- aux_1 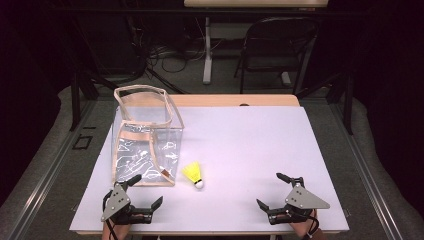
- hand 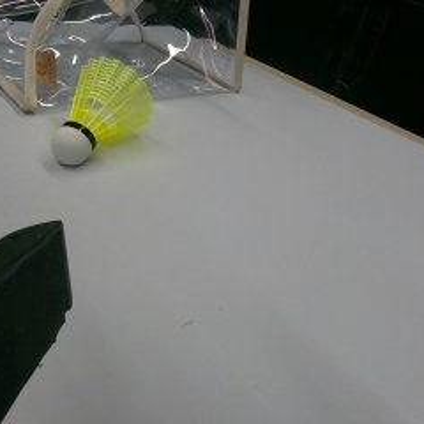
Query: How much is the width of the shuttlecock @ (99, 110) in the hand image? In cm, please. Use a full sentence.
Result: From the image, the width of the shuttlecock @ (99, 110) in the hand image is estimated at 4.7 cm.
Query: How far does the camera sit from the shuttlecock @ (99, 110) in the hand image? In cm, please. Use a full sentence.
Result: Relative to the camera, the shuttlecock @ (99, 110) in the hand image sits at a depth of 27.4 cm.
